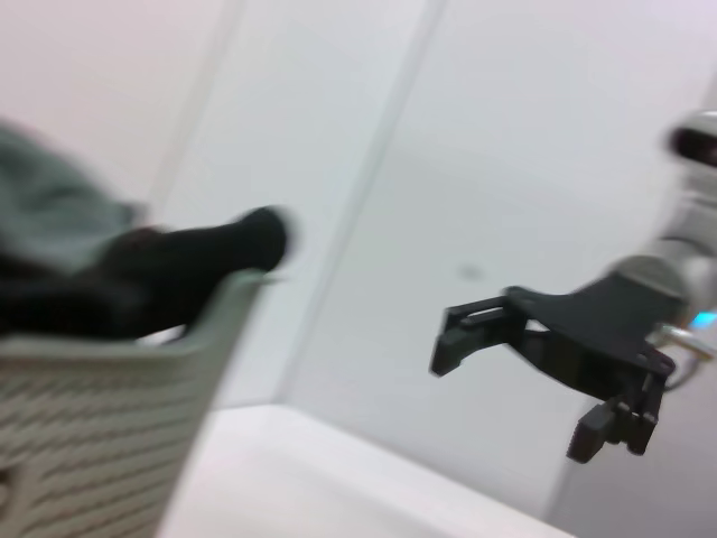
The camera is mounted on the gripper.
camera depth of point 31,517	0.221 m
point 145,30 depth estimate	0.521 m
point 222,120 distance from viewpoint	0.624 m
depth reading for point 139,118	0.541 m
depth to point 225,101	0.621 m
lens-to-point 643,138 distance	0.873 m
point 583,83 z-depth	0.889 m
